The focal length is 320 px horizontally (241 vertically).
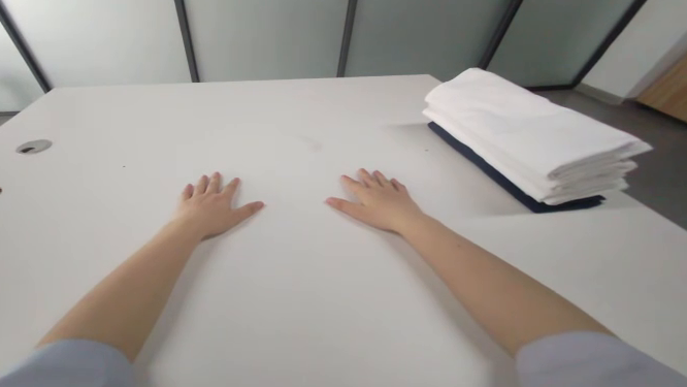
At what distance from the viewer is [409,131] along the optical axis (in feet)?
2.416

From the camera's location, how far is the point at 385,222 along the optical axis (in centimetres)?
50.0

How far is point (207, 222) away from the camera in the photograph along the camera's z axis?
436mm

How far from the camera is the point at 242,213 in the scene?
1.586ft

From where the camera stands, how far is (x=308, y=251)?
1.498 feet

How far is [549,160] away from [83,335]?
0.609 metres

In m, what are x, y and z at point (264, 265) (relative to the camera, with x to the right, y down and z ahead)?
(-0.101, 0.119, 0.429)

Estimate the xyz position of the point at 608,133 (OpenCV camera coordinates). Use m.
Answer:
(0.337, -0.111, 0.502)

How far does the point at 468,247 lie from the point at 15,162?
2.645 ft

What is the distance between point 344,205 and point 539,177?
281 millimetres

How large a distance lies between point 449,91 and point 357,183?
1.068 ft

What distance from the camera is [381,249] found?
0.477 m

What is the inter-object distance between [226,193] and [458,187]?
396 millimetres

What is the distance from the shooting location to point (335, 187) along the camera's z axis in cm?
57.1

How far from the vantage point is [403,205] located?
1.695ft

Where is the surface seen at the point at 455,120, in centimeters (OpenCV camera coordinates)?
(20.6, -18.4, 64.4)

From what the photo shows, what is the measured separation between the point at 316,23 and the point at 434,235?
6.185 feet

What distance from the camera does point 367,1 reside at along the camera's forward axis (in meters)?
1.729
